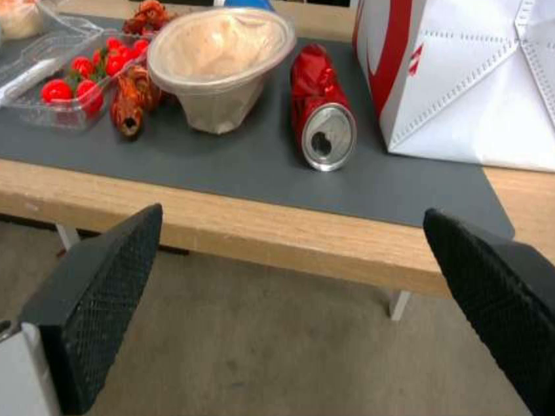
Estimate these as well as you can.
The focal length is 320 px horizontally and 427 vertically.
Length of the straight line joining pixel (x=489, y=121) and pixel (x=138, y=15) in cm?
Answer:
56
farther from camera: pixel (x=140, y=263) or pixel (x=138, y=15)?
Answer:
pixel (x=138, y=15)
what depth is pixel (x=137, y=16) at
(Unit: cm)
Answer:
56
